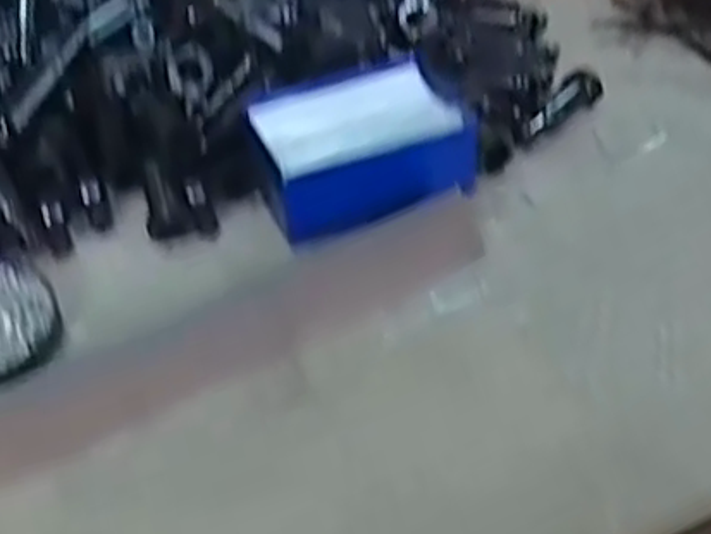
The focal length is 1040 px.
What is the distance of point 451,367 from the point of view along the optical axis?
1.545 feet

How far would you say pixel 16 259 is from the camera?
53.4 cm

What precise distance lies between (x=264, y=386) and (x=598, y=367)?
149 millimetres

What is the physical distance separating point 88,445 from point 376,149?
8.21 inches

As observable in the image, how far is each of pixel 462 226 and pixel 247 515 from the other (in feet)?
0.650

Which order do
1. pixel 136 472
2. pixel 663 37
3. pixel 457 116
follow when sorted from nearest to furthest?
pixel 136 472, pixel 457 116, pixel 663 37

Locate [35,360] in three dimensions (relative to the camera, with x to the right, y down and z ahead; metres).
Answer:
(-0.150, 0.044, 0.485)

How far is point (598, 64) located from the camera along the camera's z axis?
68.6 cm

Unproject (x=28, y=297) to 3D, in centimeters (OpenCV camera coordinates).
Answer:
(-16.1, 1.5, 51.1)

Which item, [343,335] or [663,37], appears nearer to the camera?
[343,335]

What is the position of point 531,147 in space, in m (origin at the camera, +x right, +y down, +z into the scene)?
(0.101, -0.069, 0.604)

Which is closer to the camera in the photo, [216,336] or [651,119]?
[216,336]

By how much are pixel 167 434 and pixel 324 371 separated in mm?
75

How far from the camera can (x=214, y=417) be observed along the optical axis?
0.453 meters

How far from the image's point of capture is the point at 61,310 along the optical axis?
512 mm

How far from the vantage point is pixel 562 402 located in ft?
1.486

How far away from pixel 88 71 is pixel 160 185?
8.9 centimetres

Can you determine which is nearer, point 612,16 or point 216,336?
point 216,336

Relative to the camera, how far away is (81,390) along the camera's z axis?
464 mm

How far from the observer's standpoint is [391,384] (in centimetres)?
46.4

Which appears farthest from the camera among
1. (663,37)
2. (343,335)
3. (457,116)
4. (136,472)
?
(663,37)

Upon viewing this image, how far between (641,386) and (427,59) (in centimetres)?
28.9

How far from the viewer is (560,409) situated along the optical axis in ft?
1.476
